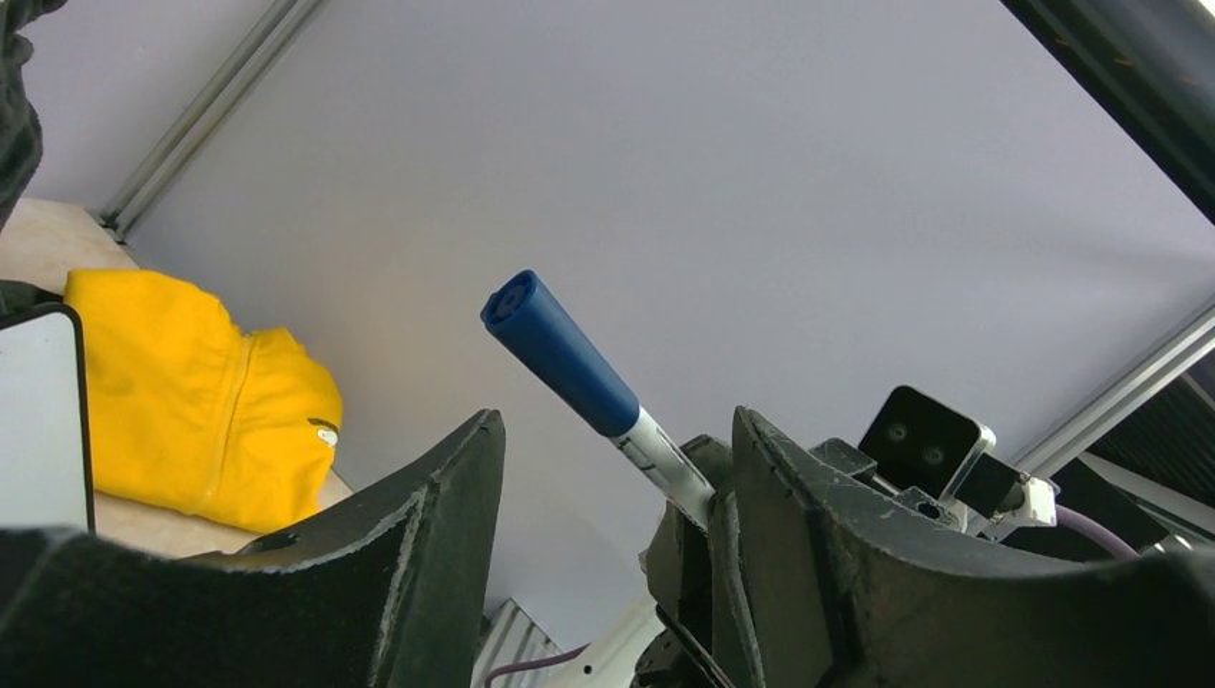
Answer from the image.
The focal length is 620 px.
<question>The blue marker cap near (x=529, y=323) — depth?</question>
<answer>It's 9.9 cm away.</answer>
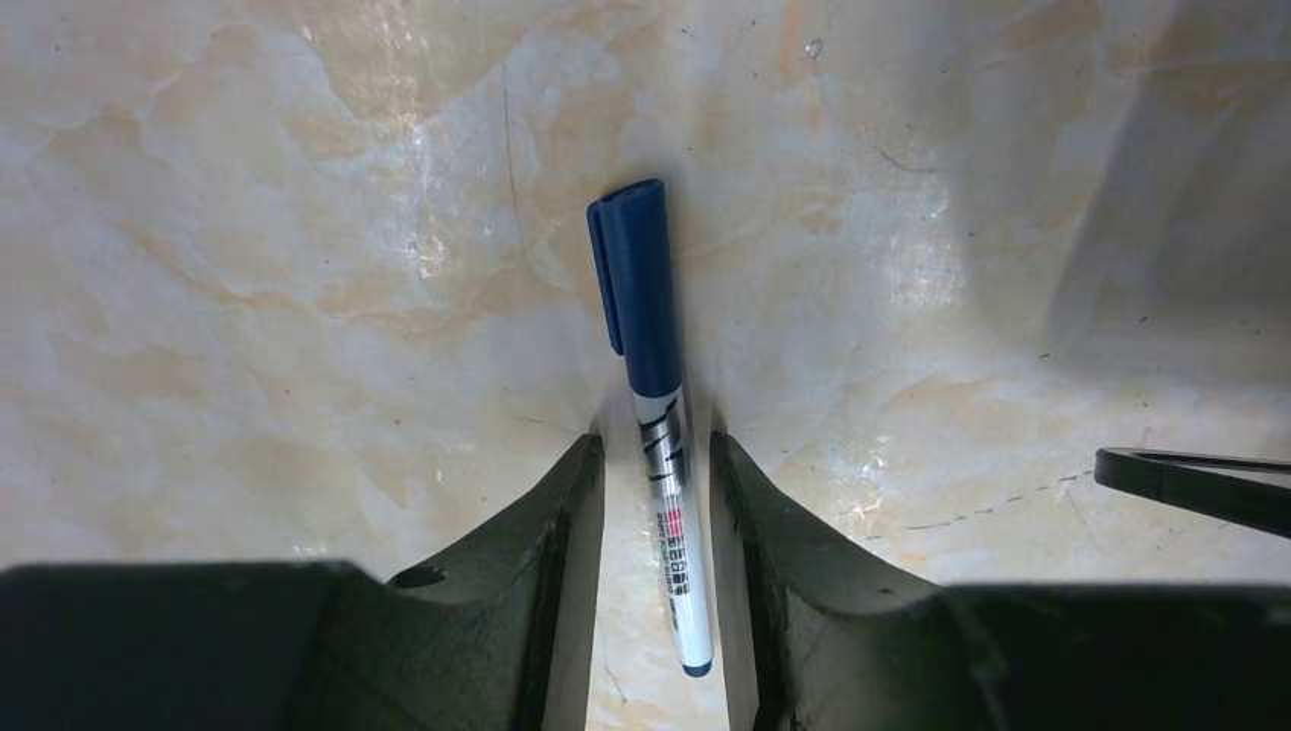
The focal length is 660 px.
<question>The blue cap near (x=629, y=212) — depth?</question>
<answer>It's 11.2 cm away.</answer>
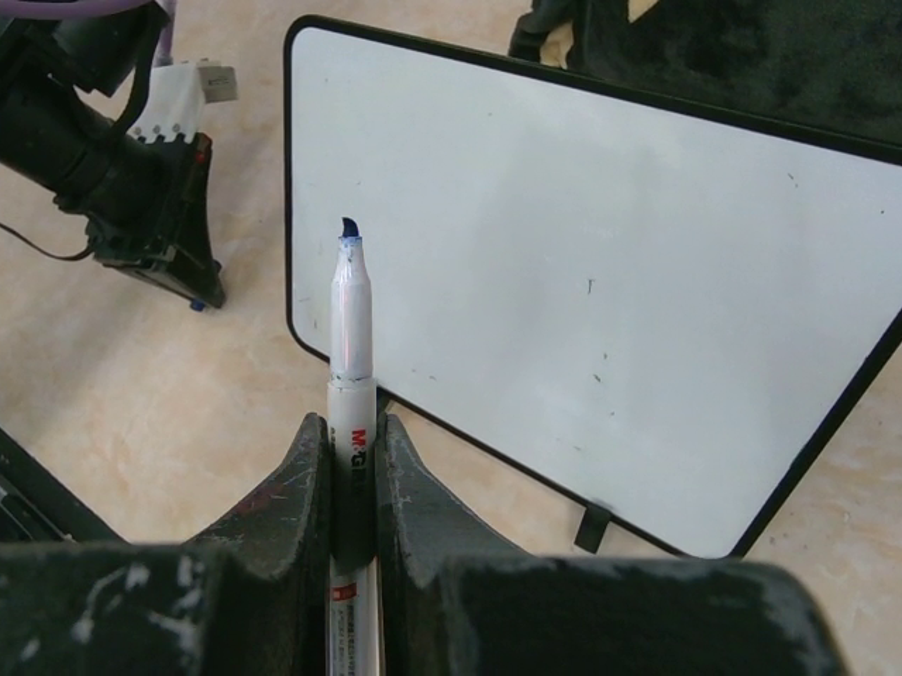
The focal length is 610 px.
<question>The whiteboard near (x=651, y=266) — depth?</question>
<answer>It's 25.4 cm away.</answer>
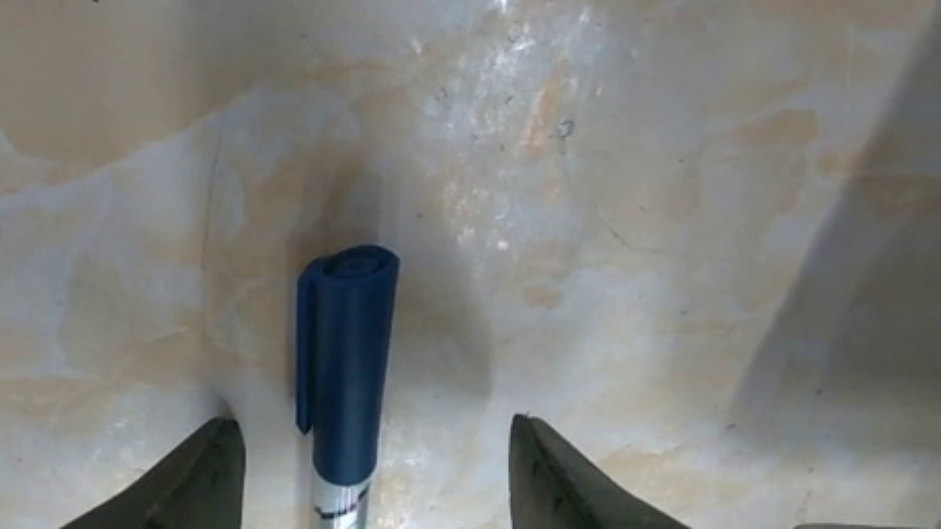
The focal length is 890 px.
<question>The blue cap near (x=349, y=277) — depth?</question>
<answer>It's 13.0 cm away.</answer>
